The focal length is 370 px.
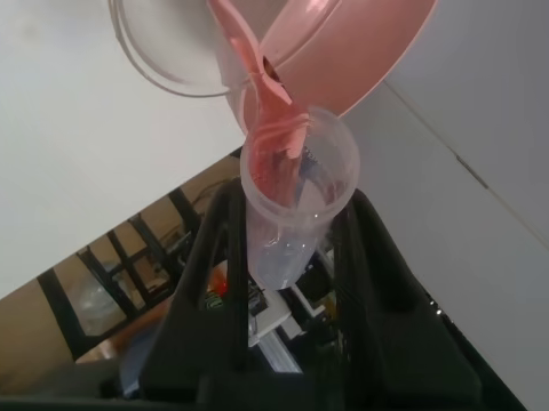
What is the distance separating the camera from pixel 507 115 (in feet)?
1.049

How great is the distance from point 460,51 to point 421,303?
0.312m

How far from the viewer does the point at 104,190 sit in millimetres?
309

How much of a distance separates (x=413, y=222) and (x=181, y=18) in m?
0.441

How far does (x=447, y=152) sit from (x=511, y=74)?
12.3cm

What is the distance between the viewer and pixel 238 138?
38.2 cm

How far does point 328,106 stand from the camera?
287 mm

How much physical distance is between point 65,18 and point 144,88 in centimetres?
7.2

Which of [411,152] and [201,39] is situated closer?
[201,39]

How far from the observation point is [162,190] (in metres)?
0.370

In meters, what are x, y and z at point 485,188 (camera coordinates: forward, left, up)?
(0.393, -0.218, 0.017)

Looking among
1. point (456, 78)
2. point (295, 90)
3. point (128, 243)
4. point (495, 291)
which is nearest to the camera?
point (295, 90)

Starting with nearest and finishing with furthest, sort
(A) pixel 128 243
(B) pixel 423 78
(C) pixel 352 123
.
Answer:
(B) pixel 423 78
(C) pixel 352 123
(A) pixel 128 243

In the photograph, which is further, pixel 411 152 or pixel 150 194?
pixel 411 152

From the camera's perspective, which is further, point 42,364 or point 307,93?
point 42,364

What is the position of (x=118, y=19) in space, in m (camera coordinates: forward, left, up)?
(0.194, 0.083, 0.099)

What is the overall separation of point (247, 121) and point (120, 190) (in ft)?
0.544

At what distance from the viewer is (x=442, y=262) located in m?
0.536

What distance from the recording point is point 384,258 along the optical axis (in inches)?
3.64

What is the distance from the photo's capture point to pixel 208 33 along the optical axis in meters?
0.242

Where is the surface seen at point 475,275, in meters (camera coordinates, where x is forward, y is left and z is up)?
(0.485, -0.257, -0.090)

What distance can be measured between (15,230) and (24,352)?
7.315 ft

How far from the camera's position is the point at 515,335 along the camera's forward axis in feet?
1.549
